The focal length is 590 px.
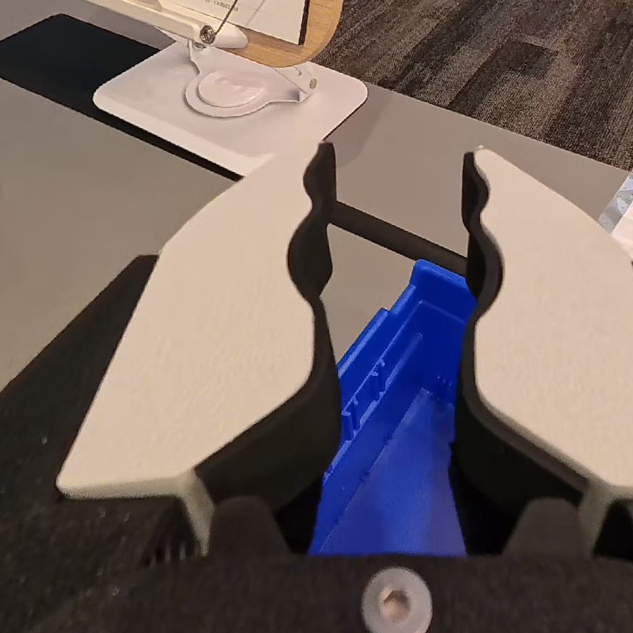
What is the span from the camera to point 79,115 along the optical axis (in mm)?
547

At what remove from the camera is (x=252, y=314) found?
0.085 m

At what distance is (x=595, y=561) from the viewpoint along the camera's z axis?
0.178 ft

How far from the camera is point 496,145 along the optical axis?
1.579 feet

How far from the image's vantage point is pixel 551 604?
0.052 metres

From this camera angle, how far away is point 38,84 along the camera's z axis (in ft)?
1.897

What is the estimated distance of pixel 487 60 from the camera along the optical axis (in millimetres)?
1783

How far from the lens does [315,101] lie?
530mm

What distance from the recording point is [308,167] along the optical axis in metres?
0.112
